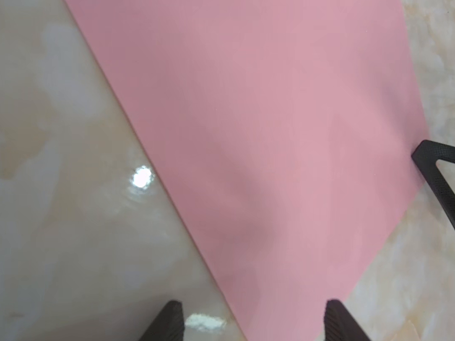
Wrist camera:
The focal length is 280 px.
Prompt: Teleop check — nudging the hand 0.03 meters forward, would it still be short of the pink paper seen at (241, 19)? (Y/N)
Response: Y

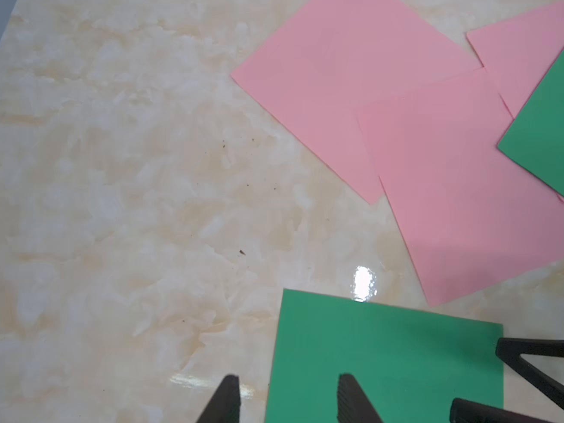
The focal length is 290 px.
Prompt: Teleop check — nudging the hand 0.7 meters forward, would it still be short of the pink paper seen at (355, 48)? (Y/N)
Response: N

